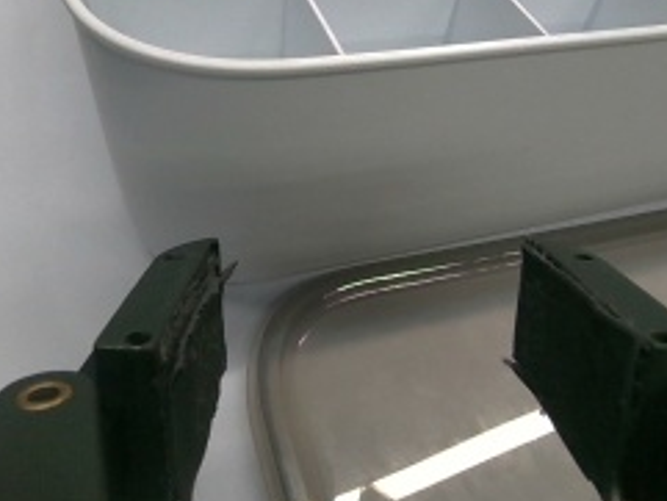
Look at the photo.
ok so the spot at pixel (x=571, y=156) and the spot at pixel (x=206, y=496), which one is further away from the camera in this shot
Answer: The spot at pixel (x=571, y=156), it's more distant.
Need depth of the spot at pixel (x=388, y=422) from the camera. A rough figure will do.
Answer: Roughly 149 mm from the viewpoint.
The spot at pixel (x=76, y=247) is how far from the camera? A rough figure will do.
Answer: 170 mm from the camera.
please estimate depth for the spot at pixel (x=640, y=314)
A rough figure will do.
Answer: Approximately 79 mm.
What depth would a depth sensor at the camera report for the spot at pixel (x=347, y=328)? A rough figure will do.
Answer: That's 165 mm.
